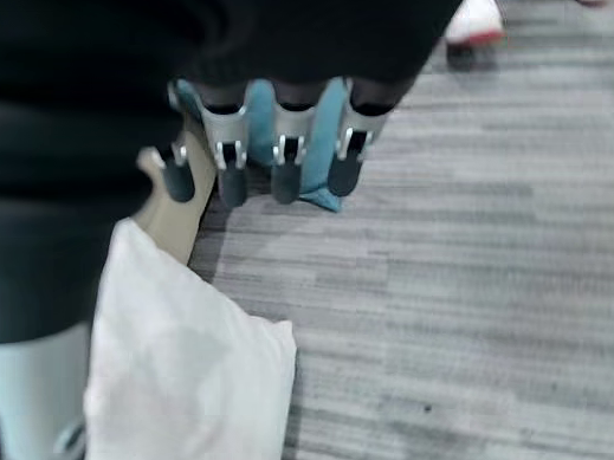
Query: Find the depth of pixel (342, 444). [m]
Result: 0.523
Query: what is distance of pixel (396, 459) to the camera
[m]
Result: 0.507
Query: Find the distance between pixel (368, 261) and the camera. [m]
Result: 0.686
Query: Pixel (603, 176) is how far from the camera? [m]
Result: 0.722
